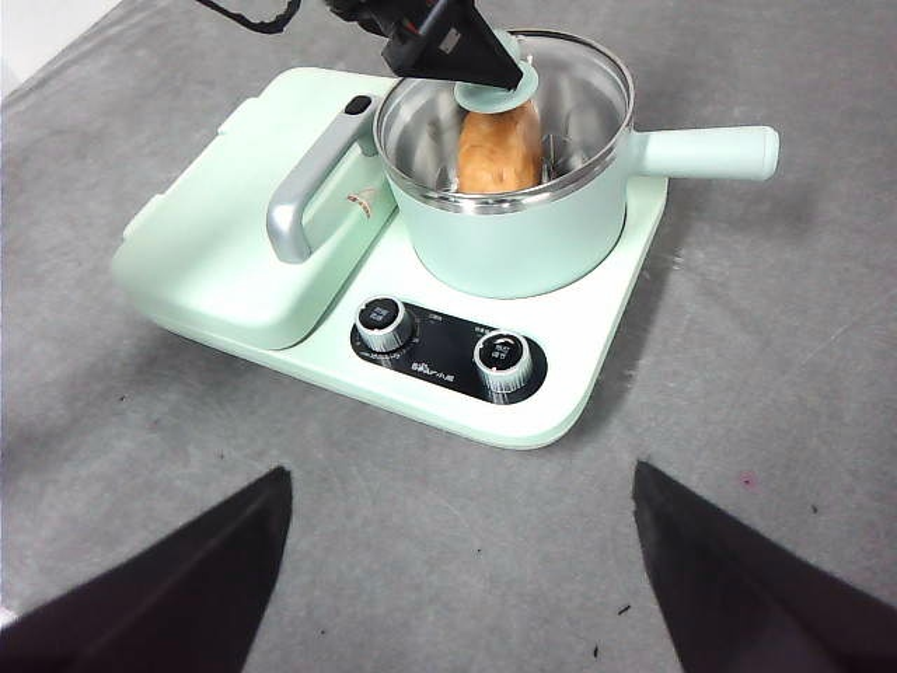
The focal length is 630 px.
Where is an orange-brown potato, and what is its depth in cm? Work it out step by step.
Location: (499, 147)
Opposite edges: (458, 150), (540, 145)
Apparent size = sqrt((540 - 458)^2 + (150 - 145)^2) = 82 px
Actual size: about 5.1 cm
Distance = focal length * actual size / apparent size = 630 * 5.1 / 82 = 39.2 cm
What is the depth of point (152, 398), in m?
0.491
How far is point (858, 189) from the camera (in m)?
0.483
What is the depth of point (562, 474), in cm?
39.8
